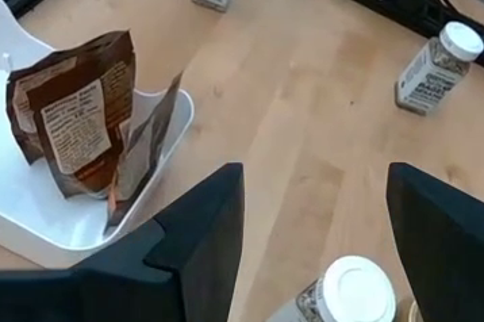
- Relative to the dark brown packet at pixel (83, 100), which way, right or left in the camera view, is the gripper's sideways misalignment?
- Right
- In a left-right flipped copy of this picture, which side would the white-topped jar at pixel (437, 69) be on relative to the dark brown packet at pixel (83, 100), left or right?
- Left
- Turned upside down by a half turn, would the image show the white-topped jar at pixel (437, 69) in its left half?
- Yes
